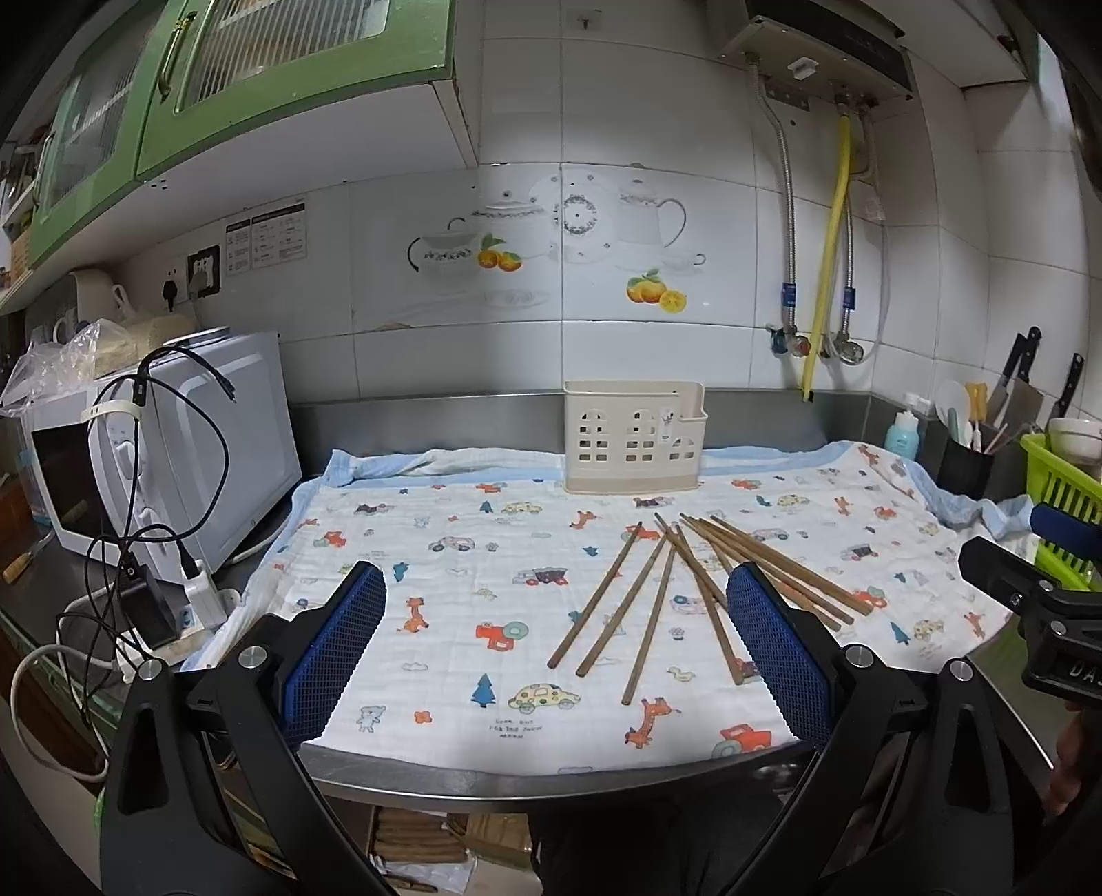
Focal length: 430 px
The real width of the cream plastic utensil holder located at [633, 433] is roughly 0.190 m.
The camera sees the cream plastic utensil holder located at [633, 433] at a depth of 0.548 m.
